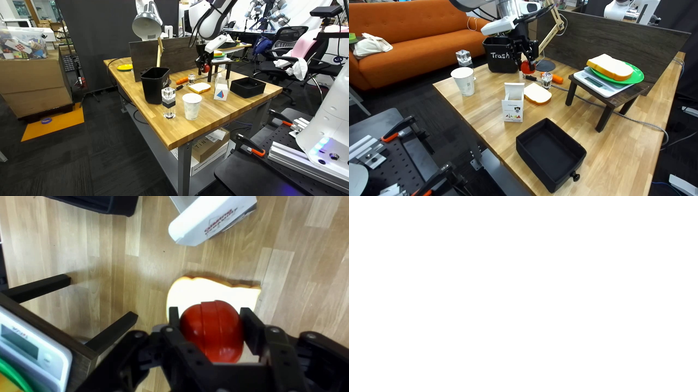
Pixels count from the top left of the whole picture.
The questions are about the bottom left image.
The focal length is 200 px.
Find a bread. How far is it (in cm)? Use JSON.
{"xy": [207, 291], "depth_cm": 29.4}
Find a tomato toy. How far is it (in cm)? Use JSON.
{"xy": [212, 329], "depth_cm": 13.9}
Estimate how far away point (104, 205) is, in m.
0.308
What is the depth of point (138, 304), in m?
0.362
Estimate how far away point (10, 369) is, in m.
0.253
